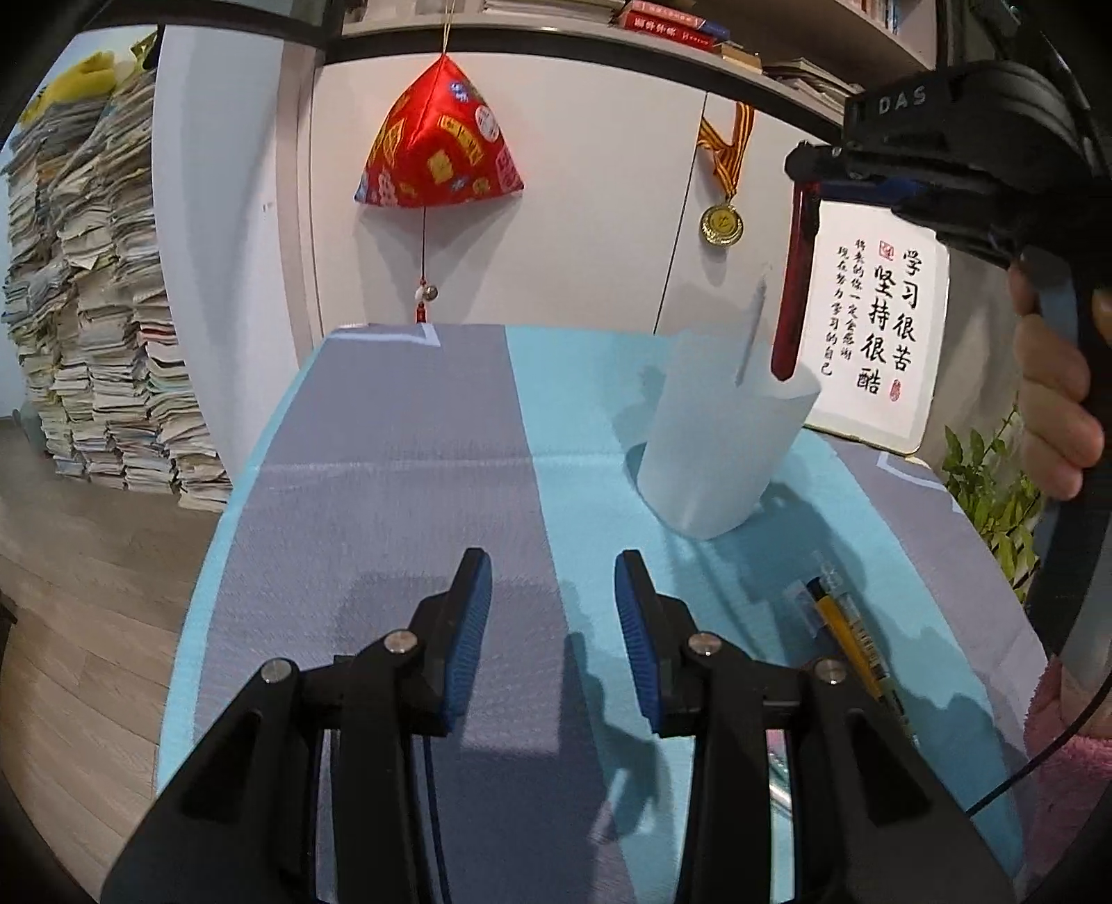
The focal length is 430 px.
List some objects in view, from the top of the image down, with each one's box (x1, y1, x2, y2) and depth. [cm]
red fabric sachet: [355, 54, 524, 208]; 31.1 cm
white calligraphy sign: [800, 202, 949, 455]; 29.8 cm
gold medal: [700, 202, 744, 247]; 52.0 cm
white plastic cup: [637, 329, 821, 540]; 17.7 cm

